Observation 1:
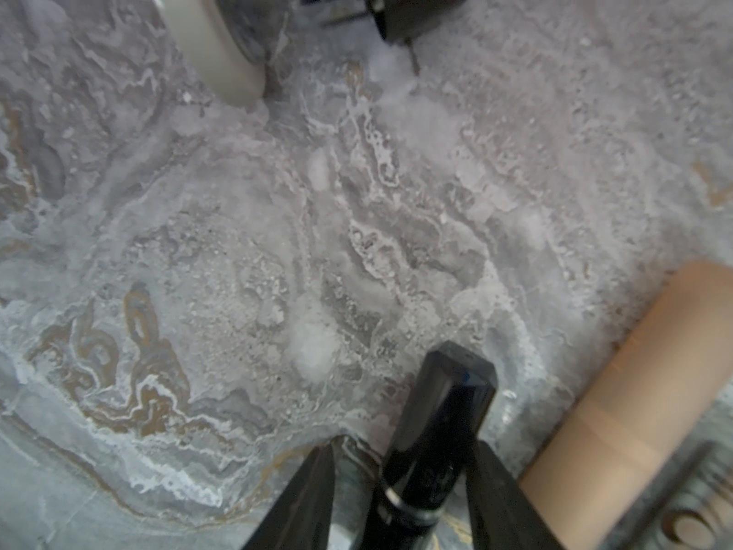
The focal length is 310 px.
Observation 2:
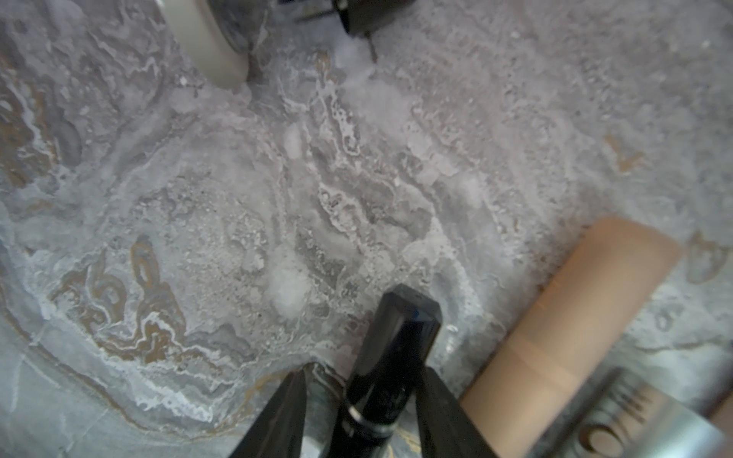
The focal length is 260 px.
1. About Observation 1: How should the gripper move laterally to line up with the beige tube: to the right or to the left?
right
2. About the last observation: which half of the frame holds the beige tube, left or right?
right
